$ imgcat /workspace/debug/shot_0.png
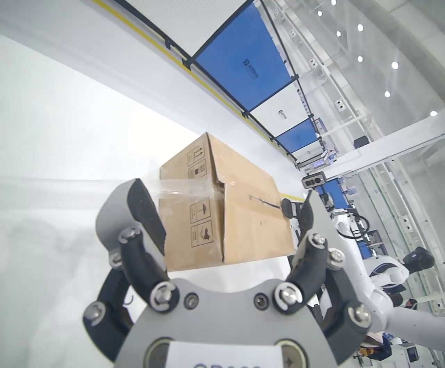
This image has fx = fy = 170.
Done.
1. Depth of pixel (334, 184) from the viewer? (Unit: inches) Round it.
292 in.
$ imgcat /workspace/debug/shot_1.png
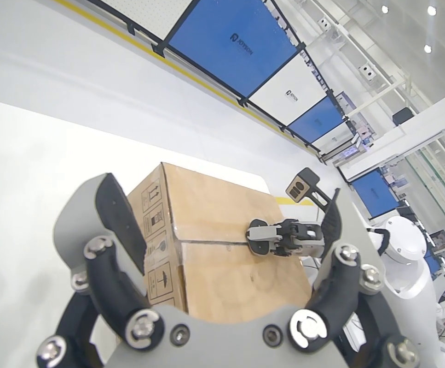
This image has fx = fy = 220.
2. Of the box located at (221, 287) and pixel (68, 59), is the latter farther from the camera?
Yes.
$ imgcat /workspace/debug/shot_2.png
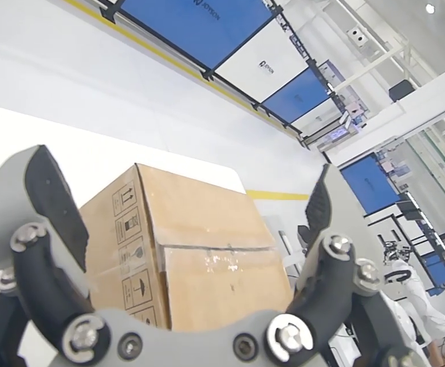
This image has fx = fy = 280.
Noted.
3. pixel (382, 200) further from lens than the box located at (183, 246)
Yes.
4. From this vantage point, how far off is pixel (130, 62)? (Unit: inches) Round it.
86 in.
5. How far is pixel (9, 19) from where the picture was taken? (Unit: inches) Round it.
51 in.
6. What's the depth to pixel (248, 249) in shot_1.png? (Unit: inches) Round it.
14 in.
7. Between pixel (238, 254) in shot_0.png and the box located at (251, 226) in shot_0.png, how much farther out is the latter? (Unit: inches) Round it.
2 in.
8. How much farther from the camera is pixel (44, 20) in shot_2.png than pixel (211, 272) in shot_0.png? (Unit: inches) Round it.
43 in.
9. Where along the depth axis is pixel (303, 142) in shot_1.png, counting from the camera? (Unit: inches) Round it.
213 in.
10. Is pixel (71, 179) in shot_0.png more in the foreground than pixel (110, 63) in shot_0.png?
Yes.
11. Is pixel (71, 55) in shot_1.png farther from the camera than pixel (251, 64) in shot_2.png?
No.
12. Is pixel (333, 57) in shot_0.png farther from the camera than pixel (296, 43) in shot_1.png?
Yes.
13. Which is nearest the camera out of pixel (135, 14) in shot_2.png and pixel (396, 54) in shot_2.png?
Pixel (135, 14) in shot_2.png.
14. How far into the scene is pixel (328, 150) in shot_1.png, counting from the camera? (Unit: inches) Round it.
254 in.
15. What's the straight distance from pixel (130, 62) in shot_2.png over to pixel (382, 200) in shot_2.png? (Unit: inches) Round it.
278 in.
